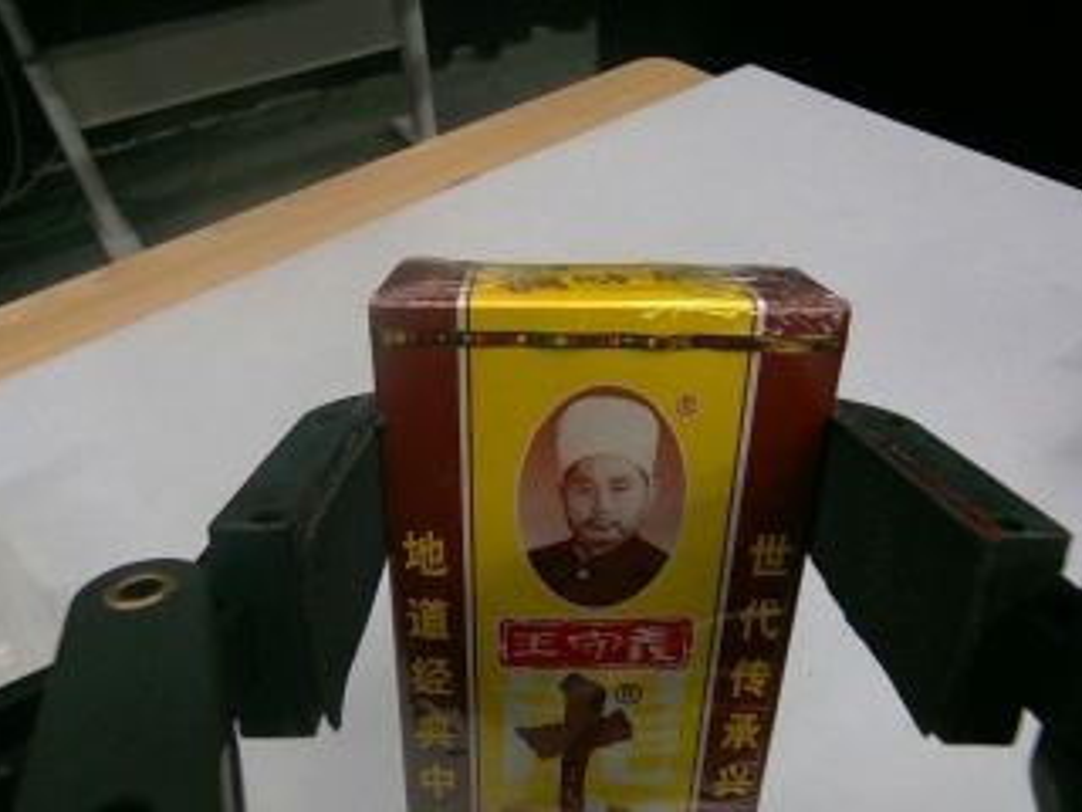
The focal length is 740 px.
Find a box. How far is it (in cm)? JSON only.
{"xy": [603, 397], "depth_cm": 8.7}
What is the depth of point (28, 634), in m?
0.234
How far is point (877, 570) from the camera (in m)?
0.081
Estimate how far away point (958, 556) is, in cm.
6.8
